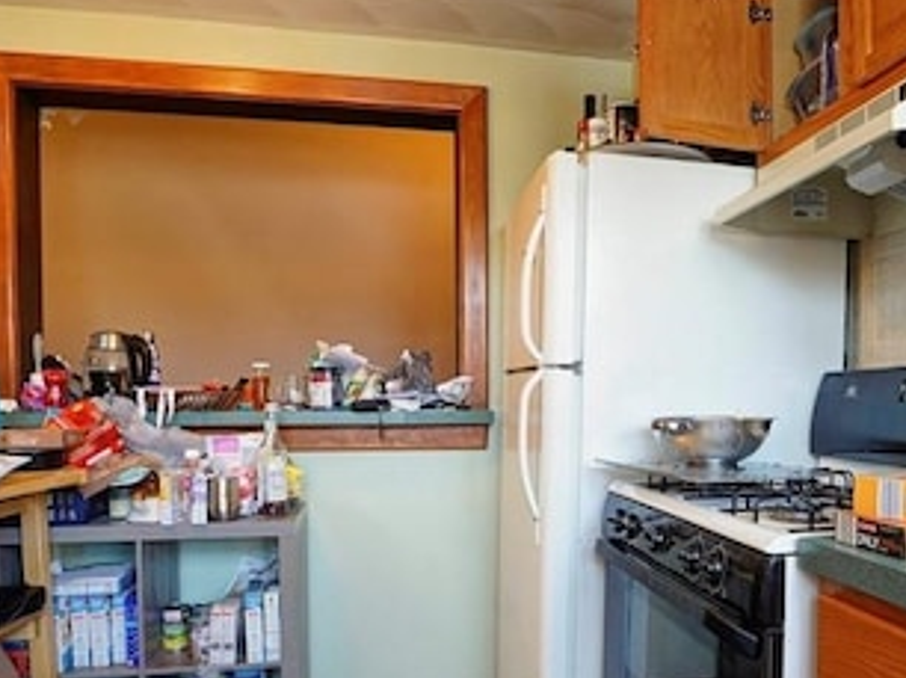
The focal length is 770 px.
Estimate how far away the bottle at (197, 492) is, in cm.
210.7
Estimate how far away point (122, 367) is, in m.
2.359
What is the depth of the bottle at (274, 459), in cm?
219.3
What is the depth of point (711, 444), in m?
1.581
